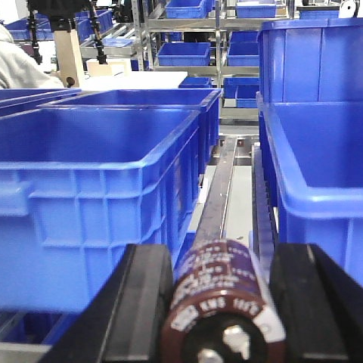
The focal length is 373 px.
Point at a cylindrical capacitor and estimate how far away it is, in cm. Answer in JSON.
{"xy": [222, 307], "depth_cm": 9.0}
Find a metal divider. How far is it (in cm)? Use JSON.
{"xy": [229, 182], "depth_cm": 75.0}
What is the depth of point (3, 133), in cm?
61.0
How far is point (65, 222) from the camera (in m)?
0.341
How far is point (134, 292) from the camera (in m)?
0.093
